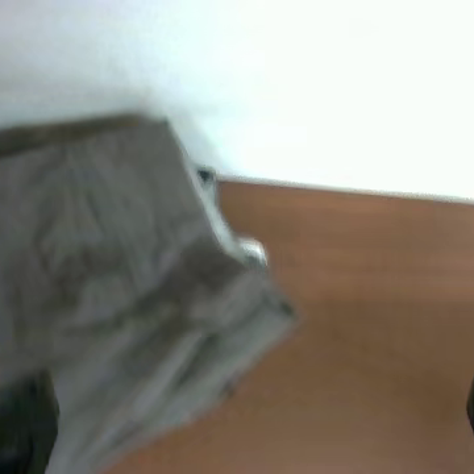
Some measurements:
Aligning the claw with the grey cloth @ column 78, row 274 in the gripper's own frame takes 170 millimeters left and 127 millimeters down.
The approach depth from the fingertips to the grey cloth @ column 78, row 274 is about 260 millimeters.
